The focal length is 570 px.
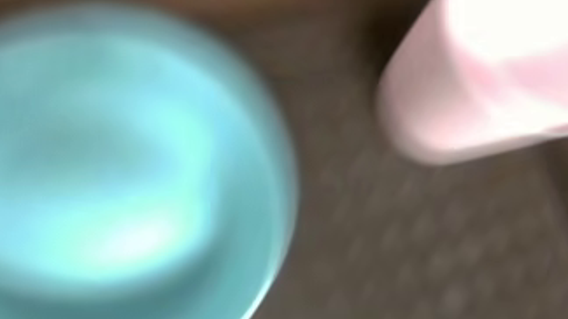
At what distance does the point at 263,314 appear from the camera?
0.753ft

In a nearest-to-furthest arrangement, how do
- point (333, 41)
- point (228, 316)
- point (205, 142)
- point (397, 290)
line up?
point (228, 316) → point (205, 142) → point (397, 290) → point (333, 41)

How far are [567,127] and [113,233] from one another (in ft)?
0.563

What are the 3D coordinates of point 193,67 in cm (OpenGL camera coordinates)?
(-3.1, 3.2, -20.0)

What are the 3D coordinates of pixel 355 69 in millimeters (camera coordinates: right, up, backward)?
(34, 43, -270)

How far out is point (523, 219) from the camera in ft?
0.892

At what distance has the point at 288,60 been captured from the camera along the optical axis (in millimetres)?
263

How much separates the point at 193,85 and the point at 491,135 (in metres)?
0.114

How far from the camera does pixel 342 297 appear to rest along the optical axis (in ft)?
0.788

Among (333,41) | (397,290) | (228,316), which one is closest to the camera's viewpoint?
(228,316)

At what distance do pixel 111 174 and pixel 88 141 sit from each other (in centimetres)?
1.6

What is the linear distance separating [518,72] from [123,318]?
181 mm

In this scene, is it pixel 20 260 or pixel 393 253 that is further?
pixel 393 253

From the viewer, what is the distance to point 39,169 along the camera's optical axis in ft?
0.726

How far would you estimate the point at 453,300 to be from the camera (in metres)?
0.253

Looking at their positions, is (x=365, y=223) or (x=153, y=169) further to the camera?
(x=365, y=223)

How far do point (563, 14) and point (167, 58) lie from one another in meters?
0.154

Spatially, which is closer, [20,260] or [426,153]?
[20,260]

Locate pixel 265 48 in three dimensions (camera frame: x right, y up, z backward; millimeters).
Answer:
(-8, 50, -261)

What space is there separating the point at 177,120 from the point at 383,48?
0.373 feet

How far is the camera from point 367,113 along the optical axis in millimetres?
266

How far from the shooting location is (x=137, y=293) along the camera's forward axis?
218 millimetres

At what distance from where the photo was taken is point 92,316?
8.34 inches
